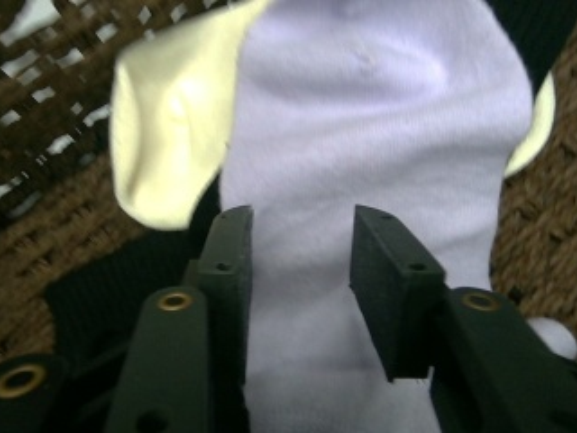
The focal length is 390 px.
[INFO] shallower of the cream-white cloth at (168, 136) and the spot at (381, 62): the spot at (381, 62)
[INFO] distance camera to the pale lilac sock at (366, 136): 108 millimeters
[INFO] measured distance the black garment at (103, 298) to the cream-white cloth at (168, 136): 59 millimeters
[INFO] depth to the black garment at (103, 298): 126 millimeters
[INFO] the spot at (442, 179) depth (from camera): 113 millimeters
